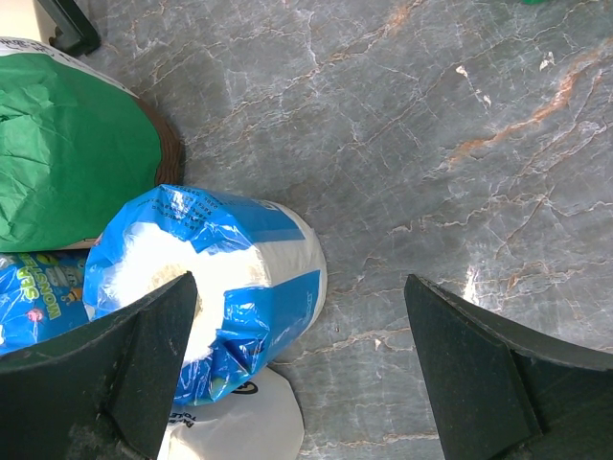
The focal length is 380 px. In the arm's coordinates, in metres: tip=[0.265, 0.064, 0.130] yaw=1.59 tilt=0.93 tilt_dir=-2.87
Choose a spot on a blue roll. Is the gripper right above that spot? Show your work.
Blue roll: at (220, 278)
Going straight down, the gripper lands at: (355, 263)
Error right in the picture ~ -0.044 m
Error up in the picture ~ 0.000 m
Picture right, in the arm's axes = (cos(yaw), sin(yaw)) = (cos(1.59), sin(1.59)) = (-0.019, 1.000)
Picture up, in the arm's axes = (-sin(yaw), cos(yaw)) = (-1.000, -0.019)
Move = error right * picture right + error up * picture up = -0.044 * (-0.019, 1.000) + 0.000 * (-1.000, -0.019) = (0.001, -0.044) m
Target = tip + move = (0.265, 0.064) + (0.001, -0.044) = (0.266, 0.020) m
Length of the move = sqrt(0.001**2 + (-0.044)**2) = 0.044 m
Lined up (within 0.02 m)? 0.044 >= 0.02, so no
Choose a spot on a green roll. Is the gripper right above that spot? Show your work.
Green roll: at (67, 163)
Going straight down, the gripper lands at: (355, 263)
Error right in the picture ~ -0.138 m
Error up in the picture ~ 0.061 m
Picture right, in the arm's axes = (cos(yaw), sin(yaw)) = (cos(1.59), sin(1.59)) = (-0.019, 1.000)
Picture up, in the arm's axes = (-sin(yaw), cos(yaw)) = (-1.000, -0.019)
Move = error right * picture right + error up * picture up = -0.138 * (-0.019, 1.000) + 0.061 * (-1.000, -0.019) = (-0.058, -0.139) m
Target = tip + move = (0.265, 0.064) + (-0.058, -0.139) = (0.207, -0.075) m
Length of the move = sqrt((-0.058)**2 + (-0.139)**2) = 0.151 m
Lined up (within 0.02 m)? 0.151 >= 0.02, so no
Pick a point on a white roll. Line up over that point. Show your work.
White roll: at (239, 422)
Going straight down, the gripper lands at: (355, 263)
Error right in the picture ~ -0.052 m
Error up in the picture ~ -0.083 m
Picture right, in the arm's axes = (cos(yaw), sin(yaw)) = (cos(1.59), sin(1.59)) = (-0.019, 1.000)
Picture up, in the arm's axes = (-sin(yaw), cos(yaw)) = (-1.000, -0.019)
Move = error right * picture right + error up * picture up = -0.052 * (-0.019, 1.000) + (-0.083) * (-1.000, -0.019) = (0.084, -0.050) m
Target = tip + move = (0.265, 0.064) + (0.084, -0.050) = (0.349, 0.014) m
Length of the move = sqrt(0.084**2 + (-0.050)**2) = 0.098 m
Lined up already (within 0.02 m)? 0.098 >= 0.02, so no
